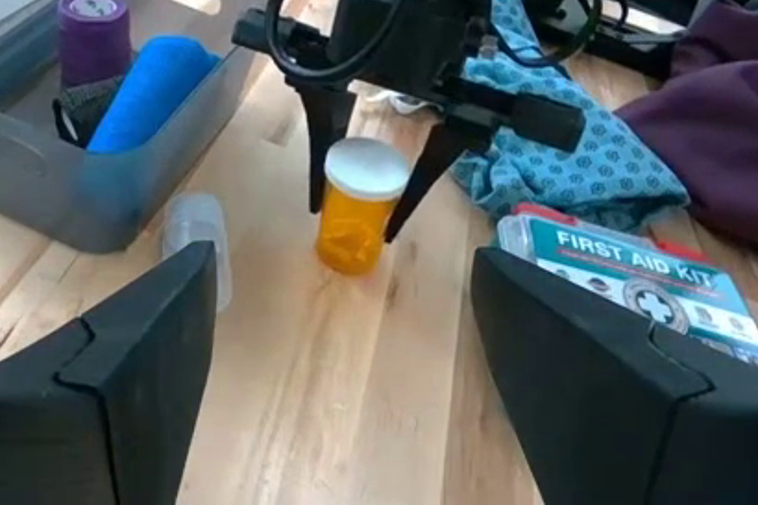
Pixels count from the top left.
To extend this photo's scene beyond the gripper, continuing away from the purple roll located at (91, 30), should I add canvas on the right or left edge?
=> right
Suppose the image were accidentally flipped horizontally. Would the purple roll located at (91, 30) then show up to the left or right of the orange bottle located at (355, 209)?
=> right
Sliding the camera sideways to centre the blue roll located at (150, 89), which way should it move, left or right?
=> left
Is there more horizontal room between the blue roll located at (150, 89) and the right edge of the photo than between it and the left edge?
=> yes
